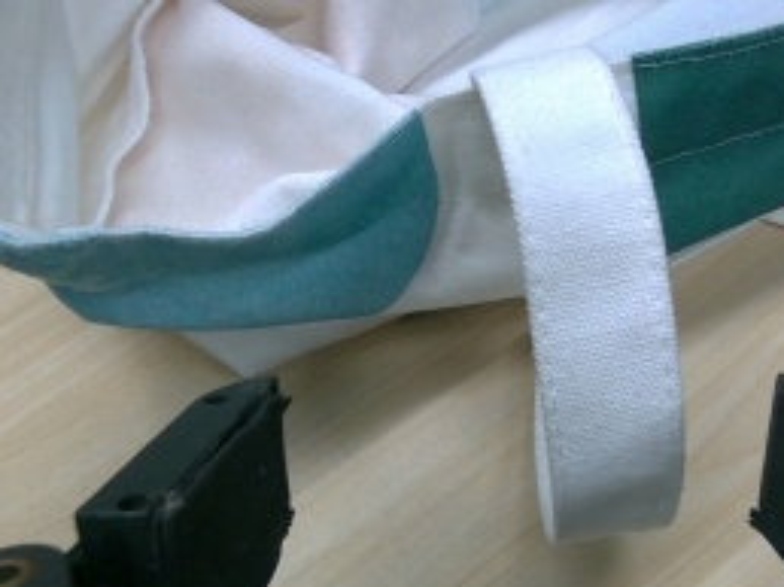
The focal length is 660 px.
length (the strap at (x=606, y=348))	85 mm
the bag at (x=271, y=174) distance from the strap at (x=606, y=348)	116 mm
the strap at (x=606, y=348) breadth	21 mm
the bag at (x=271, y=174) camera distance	177 mm
